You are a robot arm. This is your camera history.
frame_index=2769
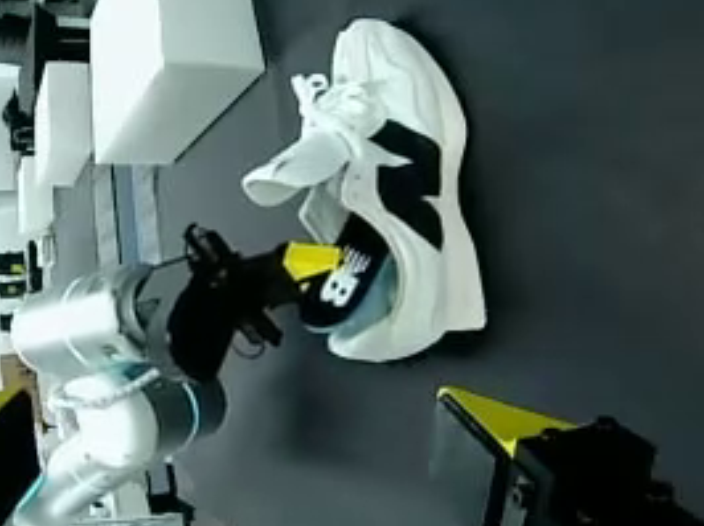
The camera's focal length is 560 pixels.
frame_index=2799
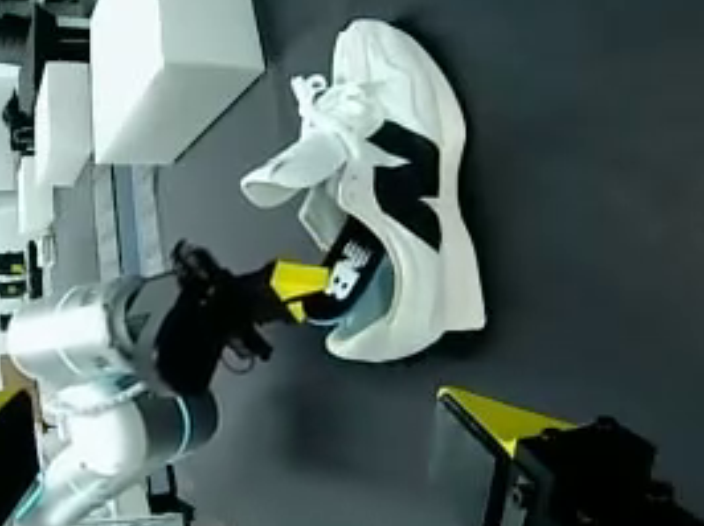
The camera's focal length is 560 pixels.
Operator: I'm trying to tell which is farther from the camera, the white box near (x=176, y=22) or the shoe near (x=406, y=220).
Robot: the white box
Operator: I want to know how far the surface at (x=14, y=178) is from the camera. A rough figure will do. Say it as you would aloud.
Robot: three hundred eighty-eight centimetres
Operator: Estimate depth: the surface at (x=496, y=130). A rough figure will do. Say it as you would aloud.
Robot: forty-two centimetres
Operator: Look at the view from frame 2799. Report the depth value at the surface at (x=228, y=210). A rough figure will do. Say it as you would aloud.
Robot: seventy-nine centimetres
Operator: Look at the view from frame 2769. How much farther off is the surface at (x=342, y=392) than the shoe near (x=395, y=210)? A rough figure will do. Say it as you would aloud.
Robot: twenty centimetres
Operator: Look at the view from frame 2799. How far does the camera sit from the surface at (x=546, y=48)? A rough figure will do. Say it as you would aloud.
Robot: thirty-seven centimetres
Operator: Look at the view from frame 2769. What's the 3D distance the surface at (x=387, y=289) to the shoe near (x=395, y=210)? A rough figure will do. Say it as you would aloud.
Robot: six centimetres
